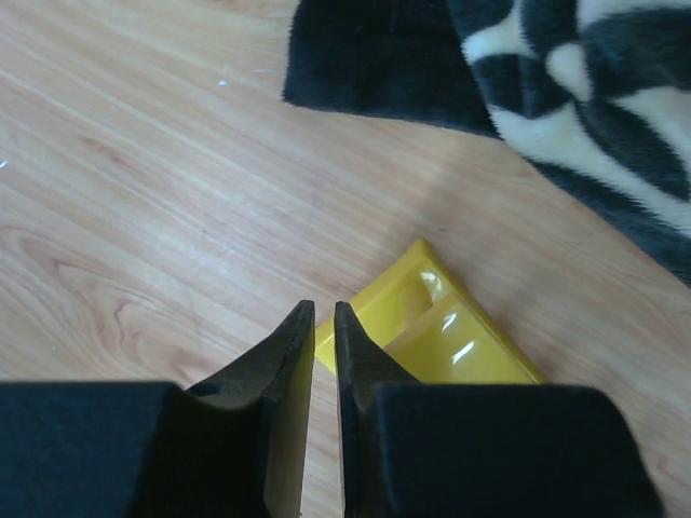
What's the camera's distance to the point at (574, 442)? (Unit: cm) 3.1 centimetres
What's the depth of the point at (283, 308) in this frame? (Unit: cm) 21.8 centimetres
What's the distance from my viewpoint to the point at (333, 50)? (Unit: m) 0.181 metres
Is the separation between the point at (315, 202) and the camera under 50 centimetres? Yes
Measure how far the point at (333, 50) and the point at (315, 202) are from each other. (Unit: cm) 6.8 centimetres
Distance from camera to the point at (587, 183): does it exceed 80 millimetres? Yes
